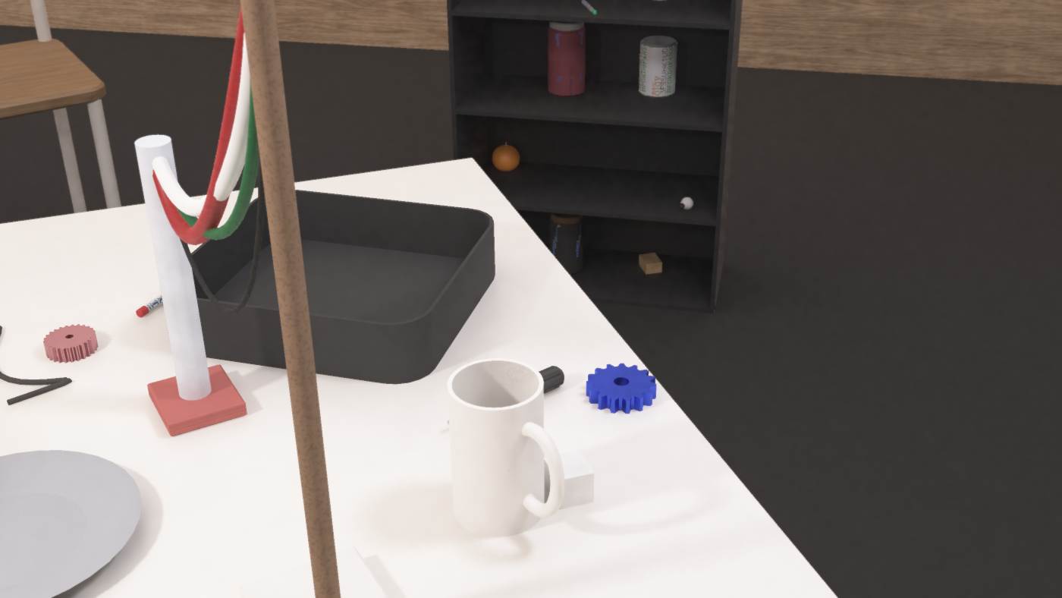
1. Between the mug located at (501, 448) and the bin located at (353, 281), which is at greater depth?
the bin
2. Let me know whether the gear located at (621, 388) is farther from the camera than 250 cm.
nope
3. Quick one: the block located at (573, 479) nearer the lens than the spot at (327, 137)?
yep
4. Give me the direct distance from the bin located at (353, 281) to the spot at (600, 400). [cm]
approx. 33 cm
